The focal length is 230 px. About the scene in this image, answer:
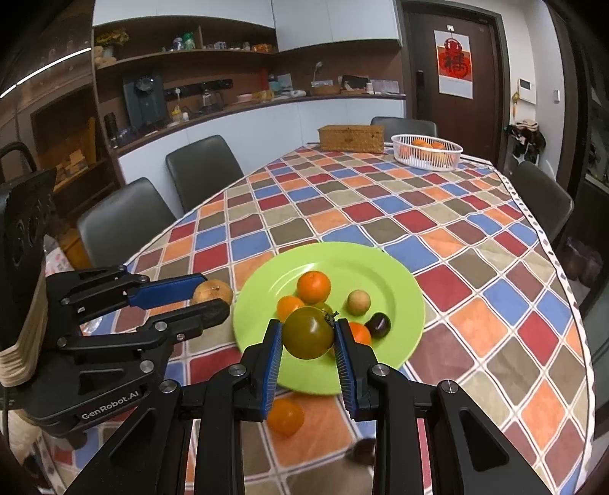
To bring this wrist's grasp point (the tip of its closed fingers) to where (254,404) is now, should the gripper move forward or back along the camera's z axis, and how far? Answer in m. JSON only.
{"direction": "back", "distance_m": 0.063}

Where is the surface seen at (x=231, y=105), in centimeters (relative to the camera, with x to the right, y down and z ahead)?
(-60.9, -125.0, 149.0)

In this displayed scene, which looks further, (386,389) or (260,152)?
(260,152)

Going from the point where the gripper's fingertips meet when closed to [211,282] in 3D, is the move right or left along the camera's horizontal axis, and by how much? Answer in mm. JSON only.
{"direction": "left", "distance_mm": 68}

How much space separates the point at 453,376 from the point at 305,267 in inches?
9.16

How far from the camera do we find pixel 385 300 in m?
0.268

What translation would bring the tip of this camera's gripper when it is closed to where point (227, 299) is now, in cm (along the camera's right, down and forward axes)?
(-5.5, -1.2, 2.0)

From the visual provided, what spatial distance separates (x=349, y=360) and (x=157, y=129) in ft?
5.147

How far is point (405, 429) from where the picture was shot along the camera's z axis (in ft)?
0.163

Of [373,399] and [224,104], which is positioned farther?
[224,104]

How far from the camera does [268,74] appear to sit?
179.2 centimetres

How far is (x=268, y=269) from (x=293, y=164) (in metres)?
0.571

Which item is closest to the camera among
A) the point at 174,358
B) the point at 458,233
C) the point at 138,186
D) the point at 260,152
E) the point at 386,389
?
the point at 386,389

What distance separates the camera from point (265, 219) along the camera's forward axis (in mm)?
472

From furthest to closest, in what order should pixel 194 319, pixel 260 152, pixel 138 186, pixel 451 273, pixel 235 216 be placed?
pixel 260 152
pixel 138 186
pixel 235 216
pixel 451 273
pixel 194 319

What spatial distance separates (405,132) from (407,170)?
555 mm

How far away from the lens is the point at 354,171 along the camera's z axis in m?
0.648

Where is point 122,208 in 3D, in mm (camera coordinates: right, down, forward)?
(-690, -200, 657)

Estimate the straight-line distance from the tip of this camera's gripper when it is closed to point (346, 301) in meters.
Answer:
0.137

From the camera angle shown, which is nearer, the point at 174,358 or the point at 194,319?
the point at 194,319

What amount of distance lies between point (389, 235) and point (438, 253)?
89mm

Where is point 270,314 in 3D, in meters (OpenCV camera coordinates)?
(-0.044, 0.061, 0.273)

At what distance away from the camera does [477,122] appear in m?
1.454

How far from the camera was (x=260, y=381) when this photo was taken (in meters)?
0.075

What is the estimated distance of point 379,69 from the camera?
143.1cm

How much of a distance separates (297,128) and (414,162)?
4.674 feet

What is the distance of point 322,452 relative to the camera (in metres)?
0.152
